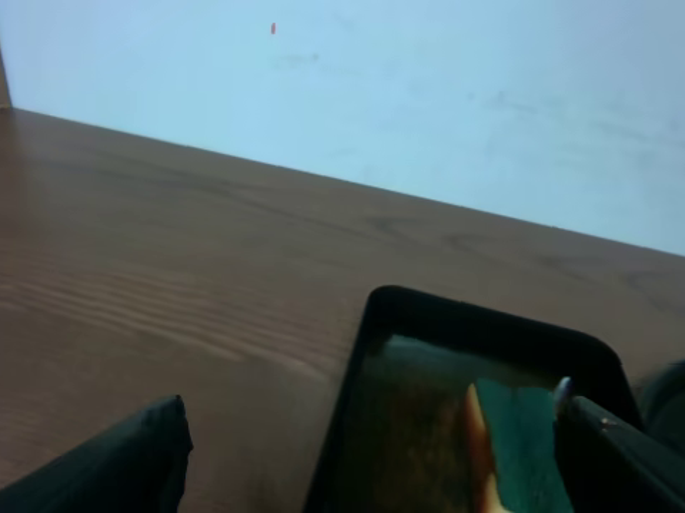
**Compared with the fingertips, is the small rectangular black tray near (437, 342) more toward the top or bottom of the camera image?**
top

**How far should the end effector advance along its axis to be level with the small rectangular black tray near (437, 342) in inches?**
about 8.8 inches

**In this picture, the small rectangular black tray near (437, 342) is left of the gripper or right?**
right

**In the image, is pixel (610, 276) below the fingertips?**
no

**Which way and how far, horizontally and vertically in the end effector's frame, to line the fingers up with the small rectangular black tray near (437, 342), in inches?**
2.0 inches right and 5.7 inches down

